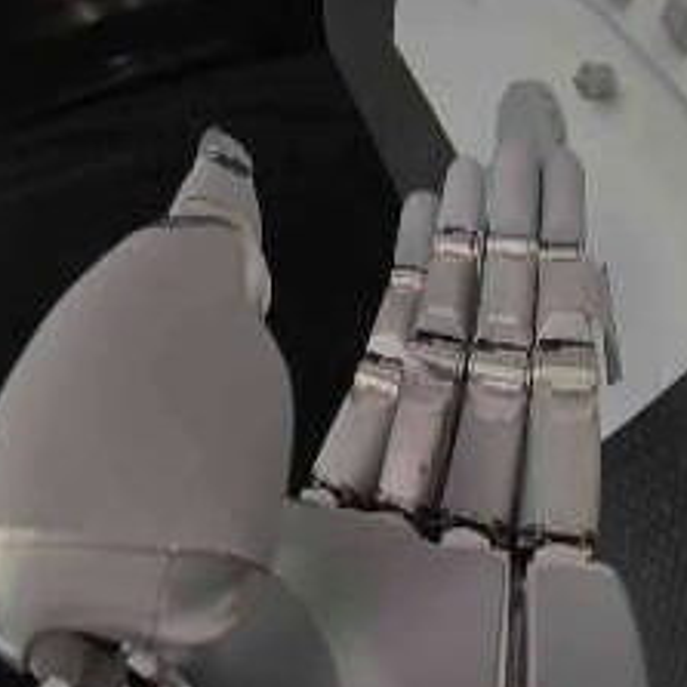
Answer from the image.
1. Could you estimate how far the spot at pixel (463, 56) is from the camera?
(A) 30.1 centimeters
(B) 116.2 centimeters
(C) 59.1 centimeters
(A)
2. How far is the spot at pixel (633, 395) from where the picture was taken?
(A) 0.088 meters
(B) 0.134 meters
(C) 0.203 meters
(C)
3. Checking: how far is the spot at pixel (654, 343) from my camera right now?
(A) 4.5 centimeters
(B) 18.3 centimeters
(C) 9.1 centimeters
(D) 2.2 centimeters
(B)
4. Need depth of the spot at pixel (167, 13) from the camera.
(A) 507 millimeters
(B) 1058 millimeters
(B)
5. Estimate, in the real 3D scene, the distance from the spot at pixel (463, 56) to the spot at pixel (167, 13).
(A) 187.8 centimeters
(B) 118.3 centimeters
(B)
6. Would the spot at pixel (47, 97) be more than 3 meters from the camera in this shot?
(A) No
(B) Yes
(A)
